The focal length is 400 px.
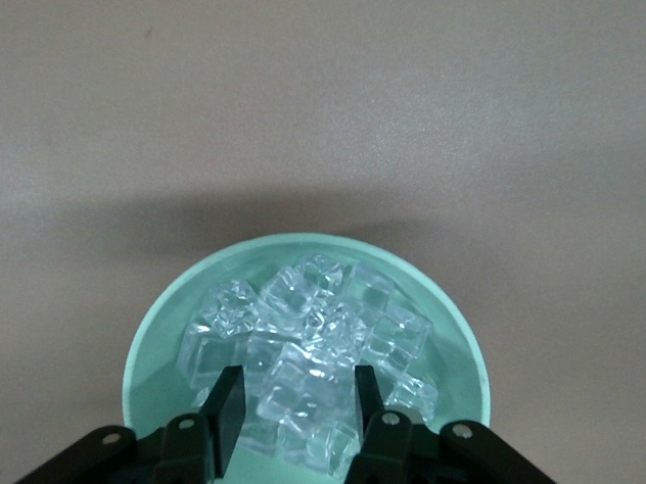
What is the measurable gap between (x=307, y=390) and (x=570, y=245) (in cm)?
14.0

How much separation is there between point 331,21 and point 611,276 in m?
0.18

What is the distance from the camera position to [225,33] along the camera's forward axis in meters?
0.17

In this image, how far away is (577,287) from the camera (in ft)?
0.62

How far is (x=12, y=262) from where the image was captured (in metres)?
0.20

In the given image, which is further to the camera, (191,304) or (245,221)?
(245,221)

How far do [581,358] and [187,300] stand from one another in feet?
0.62

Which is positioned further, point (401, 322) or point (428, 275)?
point (428, 275)

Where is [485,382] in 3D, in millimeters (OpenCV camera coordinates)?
(58, 50, 140)

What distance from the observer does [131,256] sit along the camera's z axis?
193 millimetres

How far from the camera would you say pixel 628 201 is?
0.18 metres

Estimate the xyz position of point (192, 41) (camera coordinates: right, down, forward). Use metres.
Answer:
(-0.058, -0.090, 0.175)

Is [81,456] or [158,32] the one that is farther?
[158,32]

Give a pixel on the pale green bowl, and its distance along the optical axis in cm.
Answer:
(307,245), 14.1 cm

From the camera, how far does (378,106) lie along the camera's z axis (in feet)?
0.58

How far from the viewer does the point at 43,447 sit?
0.692 feet

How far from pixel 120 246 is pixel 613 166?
0.23 metres

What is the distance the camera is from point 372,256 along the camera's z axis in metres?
0.14
